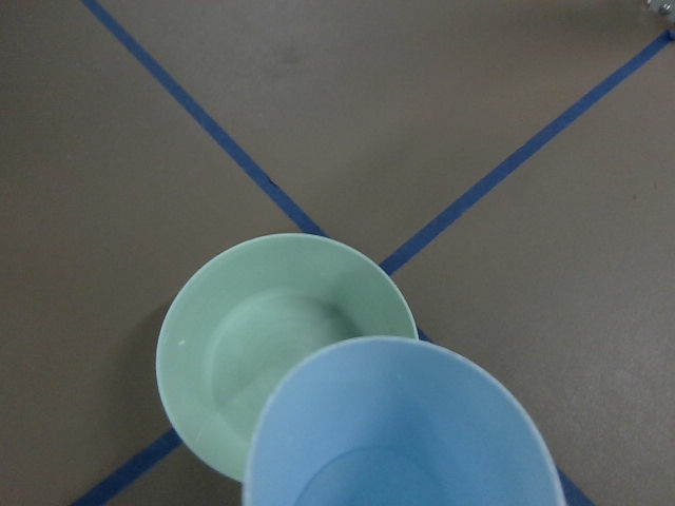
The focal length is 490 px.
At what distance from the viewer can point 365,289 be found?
0.833 ft

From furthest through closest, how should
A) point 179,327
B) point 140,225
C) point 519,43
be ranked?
point 519,43, point 140,225, point 179,327

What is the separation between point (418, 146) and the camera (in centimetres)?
34.1

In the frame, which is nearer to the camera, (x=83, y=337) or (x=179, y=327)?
(x=179, y=327)

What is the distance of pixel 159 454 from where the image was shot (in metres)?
0.239

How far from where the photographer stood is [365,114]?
13.89 inches

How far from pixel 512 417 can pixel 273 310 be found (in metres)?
0.151

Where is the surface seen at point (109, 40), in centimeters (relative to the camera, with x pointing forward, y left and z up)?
(37.7, 17.8, 16.4)

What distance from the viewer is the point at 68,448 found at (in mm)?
239

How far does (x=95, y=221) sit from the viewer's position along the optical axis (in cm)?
30.1

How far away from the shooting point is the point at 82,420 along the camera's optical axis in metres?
0.246

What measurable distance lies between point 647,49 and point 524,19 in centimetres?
10.2

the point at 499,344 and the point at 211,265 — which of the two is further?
the point at 499,344

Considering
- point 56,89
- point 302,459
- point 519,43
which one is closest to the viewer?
point 302,459

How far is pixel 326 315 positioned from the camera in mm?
270

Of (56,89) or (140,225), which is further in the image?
(56,89)

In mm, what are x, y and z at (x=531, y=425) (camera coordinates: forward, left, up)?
(146, -58, -53)

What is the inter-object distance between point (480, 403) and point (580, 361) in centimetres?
14.8

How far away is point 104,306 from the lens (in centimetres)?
27.6

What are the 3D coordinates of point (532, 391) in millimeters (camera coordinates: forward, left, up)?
(263, -105, -76)

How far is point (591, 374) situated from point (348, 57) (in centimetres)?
27.9

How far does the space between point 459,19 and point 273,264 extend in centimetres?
28.5

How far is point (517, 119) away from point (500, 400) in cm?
26.3
